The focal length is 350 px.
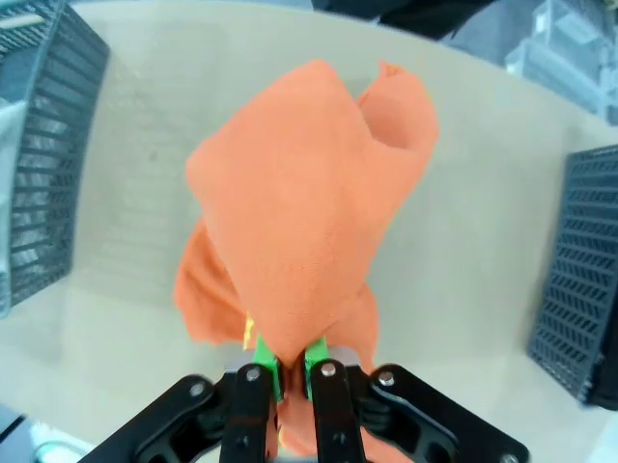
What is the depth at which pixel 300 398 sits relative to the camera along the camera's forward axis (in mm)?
127

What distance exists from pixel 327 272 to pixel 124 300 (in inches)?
12.49

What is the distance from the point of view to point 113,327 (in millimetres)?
355

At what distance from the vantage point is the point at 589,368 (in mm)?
257

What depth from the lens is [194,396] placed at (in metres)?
0.093

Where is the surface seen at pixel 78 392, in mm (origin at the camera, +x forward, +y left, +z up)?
(364, 305, -202)

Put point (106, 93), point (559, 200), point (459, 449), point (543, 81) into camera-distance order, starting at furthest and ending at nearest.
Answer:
point (543, 81)
point (559, 200)
point (106, 93)
point (459, 449)

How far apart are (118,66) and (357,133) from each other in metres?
0.343

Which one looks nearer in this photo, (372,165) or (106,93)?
(372,165)

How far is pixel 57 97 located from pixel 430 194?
38.5 cm

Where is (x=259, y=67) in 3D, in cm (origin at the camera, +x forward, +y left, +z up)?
(33.0, 5.1, 17.9)

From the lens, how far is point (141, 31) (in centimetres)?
31.7

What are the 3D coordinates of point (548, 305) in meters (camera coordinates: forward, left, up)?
(0.360, -0.299, -0.081)

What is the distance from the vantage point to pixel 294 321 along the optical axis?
0.122 m

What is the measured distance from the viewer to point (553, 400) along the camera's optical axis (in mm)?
404

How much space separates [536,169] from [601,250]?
129mm

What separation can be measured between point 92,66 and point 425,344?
48.1 centimetres

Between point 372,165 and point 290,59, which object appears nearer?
point 372,165

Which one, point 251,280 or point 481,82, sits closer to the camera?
point 251,280

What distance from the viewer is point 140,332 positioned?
358 millimetres

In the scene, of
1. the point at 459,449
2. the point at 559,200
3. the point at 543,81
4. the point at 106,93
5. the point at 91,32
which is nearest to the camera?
the point at 459,449

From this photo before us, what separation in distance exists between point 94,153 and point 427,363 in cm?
44.9

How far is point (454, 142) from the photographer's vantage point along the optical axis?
0.349 m
